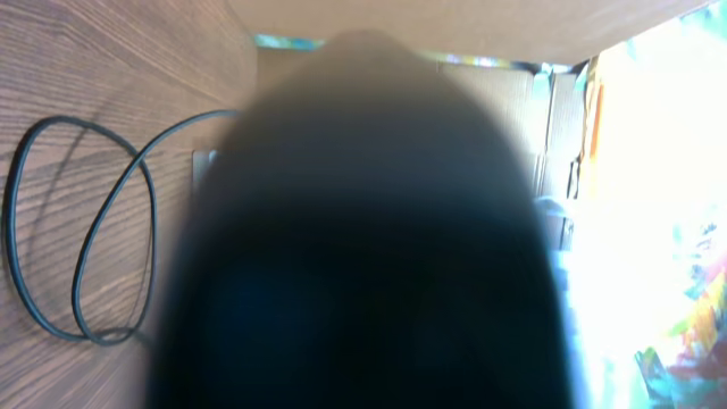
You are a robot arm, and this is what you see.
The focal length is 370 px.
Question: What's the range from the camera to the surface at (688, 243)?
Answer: Close to 101.3 centimetres.

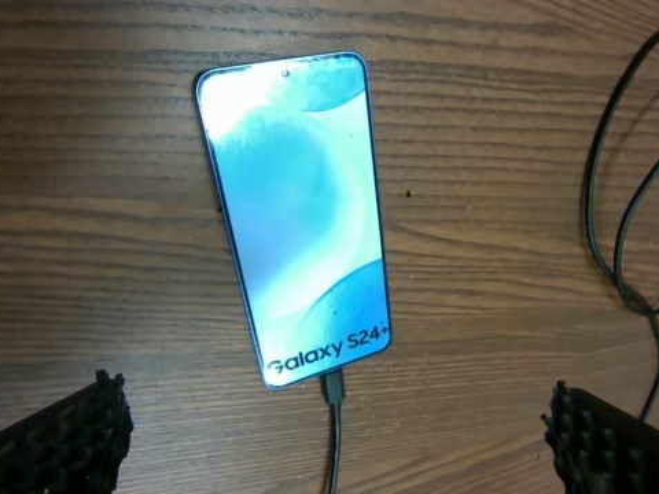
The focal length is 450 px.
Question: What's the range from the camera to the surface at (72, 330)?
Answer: Close to 19.6 centimetres.

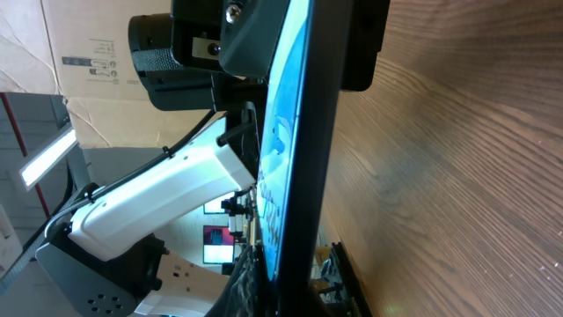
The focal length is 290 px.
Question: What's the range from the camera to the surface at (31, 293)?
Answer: Close to 328.8 centimetres.

